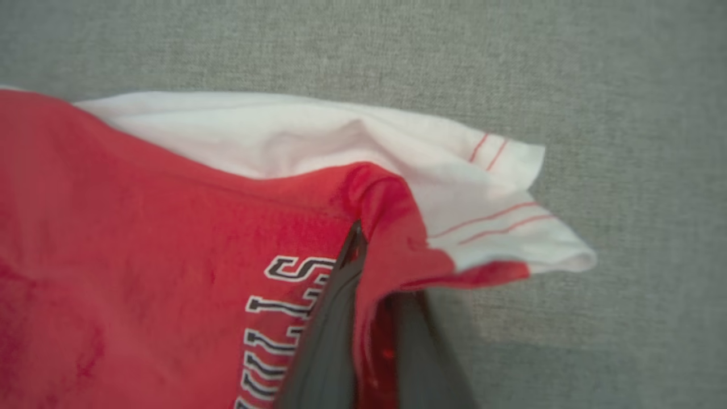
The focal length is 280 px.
Prompt: Looking at this photo, what's the depth of pixel <204, 44>? Use millimetres. Format: JSON
Response: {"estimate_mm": 111}

Prompt: How long would a straight line from pixel <587, 23> to pixel <219, 37> be? Use millimetres. Format: JSON
Response: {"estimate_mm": 145}

Prompt: How far does pixel <517, 391> lie from the point of view of this shot? Use millimetres. Format: JSON
Response: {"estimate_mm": 99}

Prompt: Depth reading at pixel <465, 71>? Use millimetres. Format: JSON
Response: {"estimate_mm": 105}

